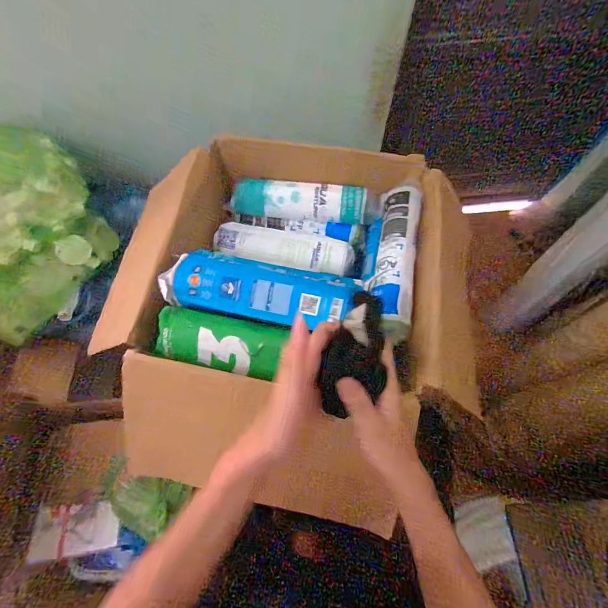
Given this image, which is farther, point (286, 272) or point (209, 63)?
point (209, 63)

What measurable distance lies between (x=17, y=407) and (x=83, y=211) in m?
0.445

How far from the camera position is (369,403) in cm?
28.9

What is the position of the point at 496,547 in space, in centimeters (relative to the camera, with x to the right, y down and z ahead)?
(39.5, 50.1, 66.8)

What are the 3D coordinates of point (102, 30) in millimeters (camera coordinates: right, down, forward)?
(-439, -597, 708)

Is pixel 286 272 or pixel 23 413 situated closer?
pixel 286 272

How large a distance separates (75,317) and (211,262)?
50.2 centimetres

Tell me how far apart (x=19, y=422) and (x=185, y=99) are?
85.5 centimetres

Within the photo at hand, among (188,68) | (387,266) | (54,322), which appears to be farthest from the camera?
(188,68)

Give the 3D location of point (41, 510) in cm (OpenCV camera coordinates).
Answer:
(-55.1, 43.3, 68.1)

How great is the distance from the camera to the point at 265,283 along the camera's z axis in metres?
0.453

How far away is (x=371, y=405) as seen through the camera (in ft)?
0.951

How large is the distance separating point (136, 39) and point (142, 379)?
2.581ft

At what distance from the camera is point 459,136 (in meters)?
0.569

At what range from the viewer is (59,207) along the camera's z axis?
2.360 ft

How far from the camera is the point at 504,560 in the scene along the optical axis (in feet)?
2.125

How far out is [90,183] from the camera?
76.9cm

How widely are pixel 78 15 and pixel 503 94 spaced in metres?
0.839

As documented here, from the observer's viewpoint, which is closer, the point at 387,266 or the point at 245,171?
the point at 387,266

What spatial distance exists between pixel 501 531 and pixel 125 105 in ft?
4.189

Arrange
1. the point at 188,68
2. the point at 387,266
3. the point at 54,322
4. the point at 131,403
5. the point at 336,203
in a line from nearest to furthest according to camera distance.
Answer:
the point at 131,403 → the point at 387,266 → the point at 336,203 → the point at 54,322 → the point at 188,68

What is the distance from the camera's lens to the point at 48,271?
28.08 inches

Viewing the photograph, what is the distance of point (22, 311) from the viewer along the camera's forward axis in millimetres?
706
